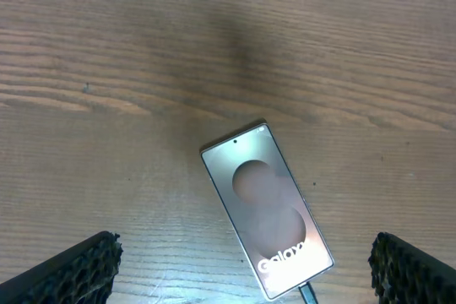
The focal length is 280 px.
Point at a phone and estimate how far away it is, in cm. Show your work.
Location: (280, 237)
Opposite edges: (233, 225), (300, 192)
Size in the image = √((300 - 233)² + (225 - 192)²) = 75 px
True size ≈ 7.4 cm
Distance = focal length × true size / size in the image = 280 × 7.4 / 75 = 27.6 cm
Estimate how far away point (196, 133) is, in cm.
28.4
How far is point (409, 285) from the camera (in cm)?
8.0
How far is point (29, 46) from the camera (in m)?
0.273
